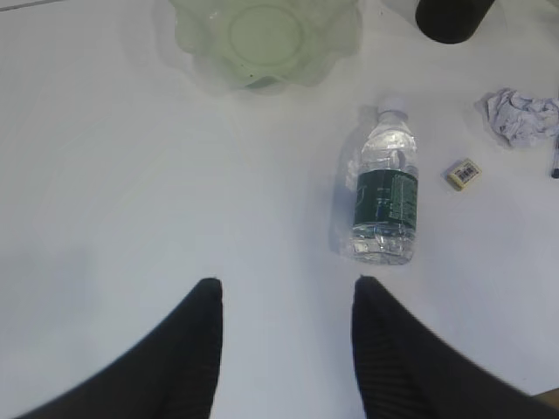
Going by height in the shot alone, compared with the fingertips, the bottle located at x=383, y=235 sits higher.
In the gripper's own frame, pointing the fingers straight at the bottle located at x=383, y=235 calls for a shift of 9.2 cm right and 10.6 cm down.
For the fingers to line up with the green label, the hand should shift 9.8 cm right.
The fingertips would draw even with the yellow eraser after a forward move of 34.8 cm.
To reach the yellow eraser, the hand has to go right.
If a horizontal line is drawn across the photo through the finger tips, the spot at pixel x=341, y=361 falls below it.
